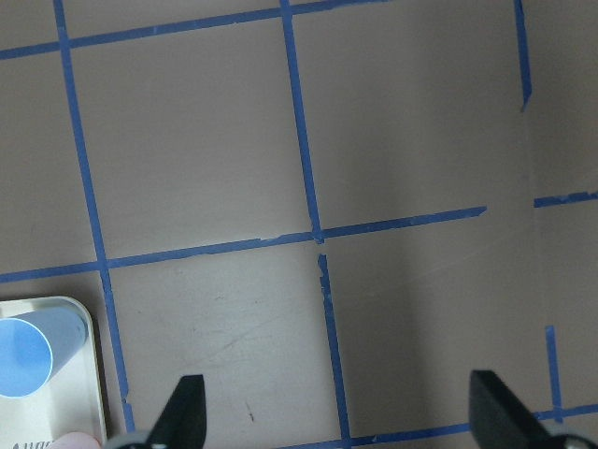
For this image, determine the depth of point (355, 176). No need to be exact. Answer in a sentence. The distance from the camera to point (355, 176) is 472 millimetres.
At what distance from the camera does point (77, 175) appear? No need to be exact. Answer in a sentence. The estimated depth of point (77, 175) from the camera is 474 millimetres.
How far is point (270, 213) from point (481, 200)? No need to be exact. Answer in a sentence. The distance separating point (270, 213) and point (481, 200) is roughly 231 millimetres.
How far is point (145, 284) from me, looking through this camera? No need to be exact. Answer in a sentence. The range from the camera to point (145, 284) is 482 millimetres.
What's the camera depth reading for point (540, 380)? No need to be exact. Answer in a sentence. Point (540, 380) has a depth from the camera of 486 millimetres.
Distance of point (503, 205) from camera < 1000 millimetres? yes
Please tell me the depth of point (270, 213) as seen from the camera. No need to be exact. Answer in a sentence. Point (270, 213) appears at a camera distance of 475 millimetres.
